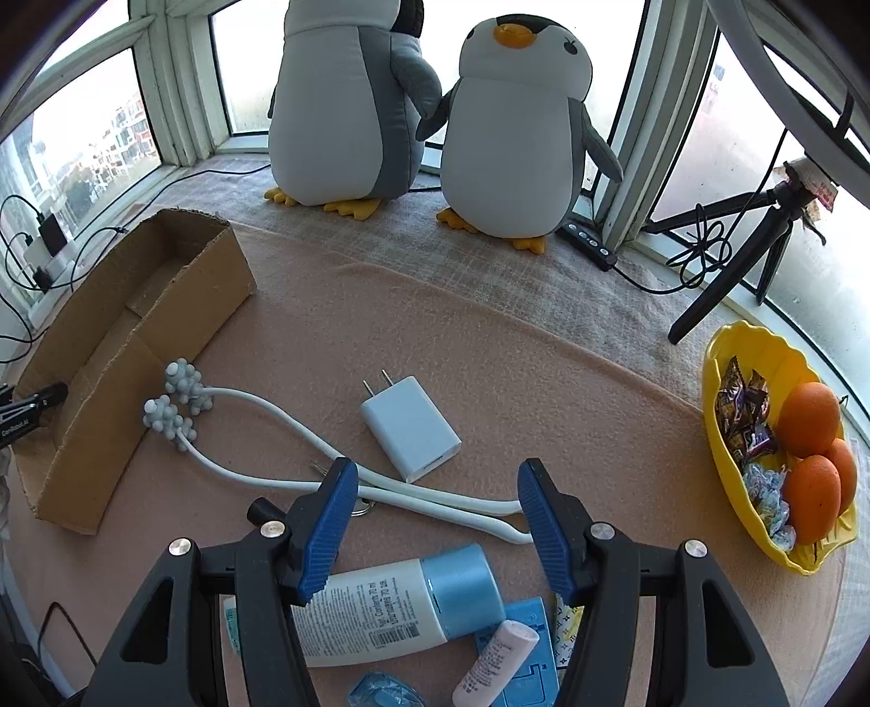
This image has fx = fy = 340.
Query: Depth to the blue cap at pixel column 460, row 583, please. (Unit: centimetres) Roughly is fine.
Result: about 13 cm
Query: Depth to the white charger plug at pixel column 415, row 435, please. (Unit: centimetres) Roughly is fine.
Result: about 17 cm
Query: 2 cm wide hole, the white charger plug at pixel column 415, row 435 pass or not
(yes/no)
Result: no
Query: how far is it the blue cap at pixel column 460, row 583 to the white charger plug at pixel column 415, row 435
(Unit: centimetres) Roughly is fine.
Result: about 8 cm
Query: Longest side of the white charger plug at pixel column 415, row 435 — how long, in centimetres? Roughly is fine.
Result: about 5 cm
